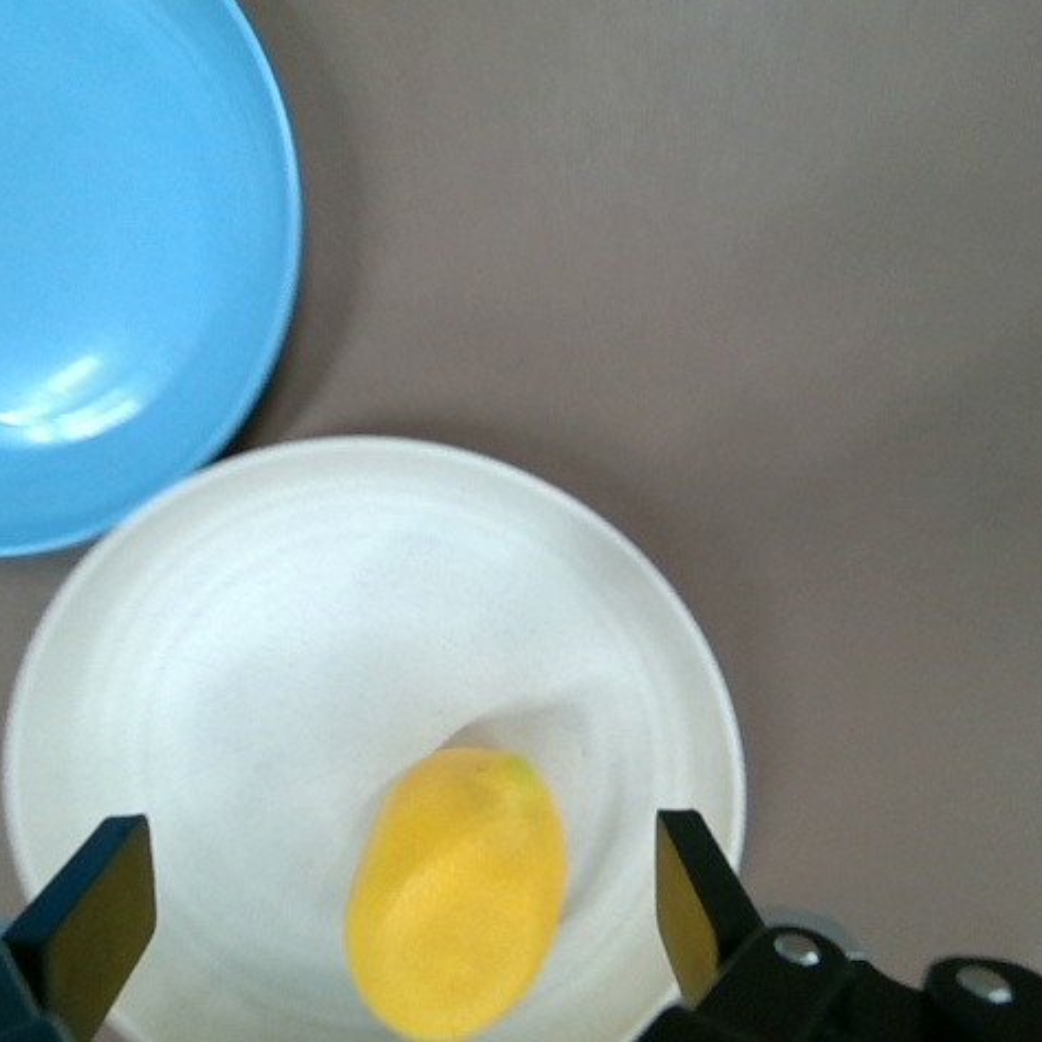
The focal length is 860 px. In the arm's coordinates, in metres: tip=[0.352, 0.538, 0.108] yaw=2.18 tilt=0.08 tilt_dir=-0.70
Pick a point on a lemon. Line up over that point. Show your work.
Lemon: pixel (459, 882)
Spot straight below the gripper: (444, 676)
Error right in the picture ≈ 0.007 m
Error up in the picture ≈ -0.038 m
Picture right, in the arm's axes = (cos(yaw), sin(yaw)) = (cos(2.18), sin(2.18)) = (-0.572, 0.820)
Picture up, in the arm's axes = (-sin(yaw), cos(yaw)) = (-0.820, -0.572)
Move = error right · picture right + error up · picture up = 0.007 · (-0.572, 0.820) + (-0.038) · (-0.820, -0.572) = (0.027, 0.027) m
Target = tip + move = (0.352, 0.538) + (0.027, 0.027) = (0.379, 0.565) m
Distance to move = √(0.027² + 0.027²) = 0.038 m
Lined up before moving (within 0.02 m)? 0.038 ≥ 0.02, so no
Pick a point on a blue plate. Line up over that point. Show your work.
Blue plate: pixel (27, 188)
Spot straight below the gripper: (444, 676)
Error right in the picture ≈ -0.121 m
Error up in the picture ≈ 0.144 m
Picture right, in the arm's axes = (cos(yaw), sin(yaw)) = (cos(2.18), sin(2.18)) = (-0.572, 0.820)
Picture up, in the arm's axes = (-sin(yaw), cos(yaw)) = (-0.820, -0.572)
Move = error right · picture right + error up · picture up = -0.121 · (-0.572, 0.820) + 0.144 · (-0.820, -0.572) = (-0.049, -0.182) m
Target = tip + move = (0.352, 0.538) + (-0.049, -0.182) = (0.303, 0.356) m
Distance to move = √((-0.049)² + (-0.182)²) = 0.188 m
Lined up before moving (within 0.02 m)? 0.188 ≥ 0.02, so no
